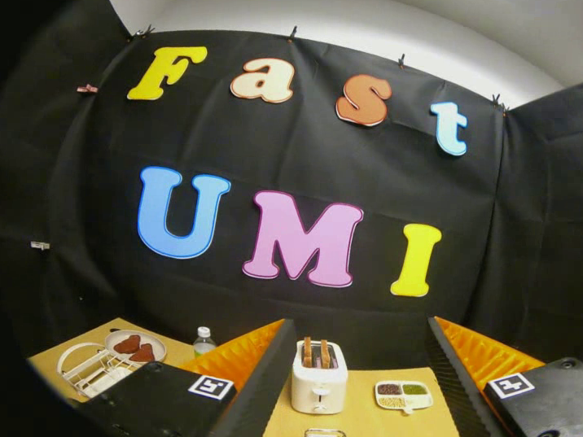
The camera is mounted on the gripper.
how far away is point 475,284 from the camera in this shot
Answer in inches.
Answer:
Somewhere near 33.6 in.
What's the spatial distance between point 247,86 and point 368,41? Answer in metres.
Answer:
Best guess: 0.748 m.
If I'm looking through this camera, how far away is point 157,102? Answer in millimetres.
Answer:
The camera is 848 mm from point 157,102.
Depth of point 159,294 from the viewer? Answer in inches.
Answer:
Its depth is about 31.2 in.
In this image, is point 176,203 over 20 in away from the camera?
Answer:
yes
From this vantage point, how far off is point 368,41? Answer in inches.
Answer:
41.7 in, roughly.
